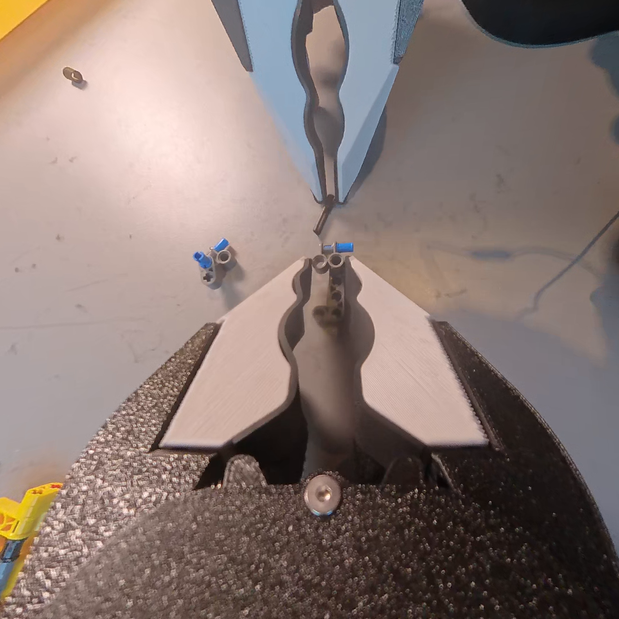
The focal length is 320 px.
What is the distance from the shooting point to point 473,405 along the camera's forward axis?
7.0cm

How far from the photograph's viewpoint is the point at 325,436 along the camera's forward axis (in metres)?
0.14

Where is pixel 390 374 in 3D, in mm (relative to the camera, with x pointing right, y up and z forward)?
(21, -16, 79)

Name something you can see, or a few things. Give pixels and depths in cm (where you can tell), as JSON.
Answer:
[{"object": "thin cable", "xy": [566, 269]}, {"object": "scuffed pale grey tabletop", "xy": [119, 179], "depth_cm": 19.6}]

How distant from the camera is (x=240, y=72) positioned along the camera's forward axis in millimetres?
205

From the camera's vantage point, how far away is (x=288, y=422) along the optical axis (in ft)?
0.24

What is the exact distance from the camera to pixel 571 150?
0.16m

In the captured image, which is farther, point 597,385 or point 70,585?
point 597,385

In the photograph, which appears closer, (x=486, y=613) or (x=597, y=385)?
(x=486, y=613)

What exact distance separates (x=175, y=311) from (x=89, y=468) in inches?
4.44

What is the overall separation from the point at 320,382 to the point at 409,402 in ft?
0.27

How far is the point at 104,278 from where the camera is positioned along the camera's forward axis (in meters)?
0.18

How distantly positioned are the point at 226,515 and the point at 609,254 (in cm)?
19.4

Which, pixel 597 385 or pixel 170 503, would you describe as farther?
pixel 597 385

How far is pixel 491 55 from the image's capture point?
7.14 inches

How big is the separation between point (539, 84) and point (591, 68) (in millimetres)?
33

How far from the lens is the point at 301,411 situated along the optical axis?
14.6 cm

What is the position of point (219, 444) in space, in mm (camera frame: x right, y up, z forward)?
(-18, -27, 66)
